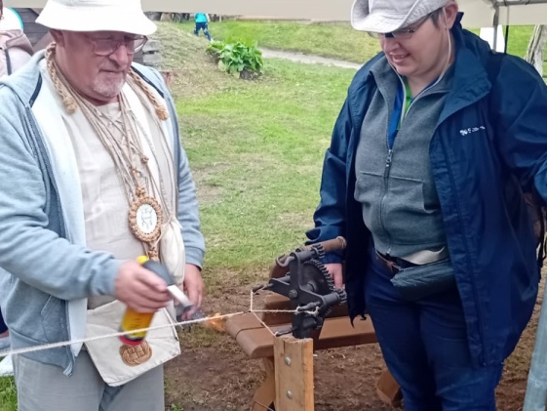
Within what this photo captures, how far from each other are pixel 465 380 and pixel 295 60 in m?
17.5

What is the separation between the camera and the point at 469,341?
2.07 m

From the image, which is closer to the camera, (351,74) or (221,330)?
(221,330)

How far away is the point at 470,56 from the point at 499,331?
0.82m

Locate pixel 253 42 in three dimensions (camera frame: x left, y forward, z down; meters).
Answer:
(0.46, 16.35, -3.83)

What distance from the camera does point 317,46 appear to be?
830 inches

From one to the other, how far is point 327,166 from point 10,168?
3.68 ft

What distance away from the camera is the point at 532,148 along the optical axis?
1.94m

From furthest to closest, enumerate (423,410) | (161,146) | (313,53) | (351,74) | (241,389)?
(313,53)
(351,74)
(241,389)
(423,410)
(161,146)

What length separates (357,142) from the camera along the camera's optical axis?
226 cm

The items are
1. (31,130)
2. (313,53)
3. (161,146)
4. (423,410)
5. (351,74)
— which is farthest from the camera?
(313,53)

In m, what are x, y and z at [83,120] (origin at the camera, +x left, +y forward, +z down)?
(0.49, 1.78, -0.22)

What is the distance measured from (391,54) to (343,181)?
1.74ft

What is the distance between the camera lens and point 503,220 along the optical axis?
6.78 ft

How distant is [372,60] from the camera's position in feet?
7.54

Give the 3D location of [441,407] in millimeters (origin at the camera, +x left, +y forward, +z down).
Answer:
(-578, 2390, 695)

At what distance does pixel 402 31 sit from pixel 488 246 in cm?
67

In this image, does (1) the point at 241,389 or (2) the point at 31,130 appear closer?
(2) the point at 31,130

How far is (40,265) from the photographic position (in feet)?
5.27

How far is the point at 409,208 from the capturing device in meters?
2.06

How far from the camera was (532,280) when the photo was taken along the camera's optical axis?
219 cm

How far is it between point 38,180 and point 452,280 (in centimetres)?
120

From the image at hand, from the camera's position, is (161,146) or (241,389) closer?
(161,146)
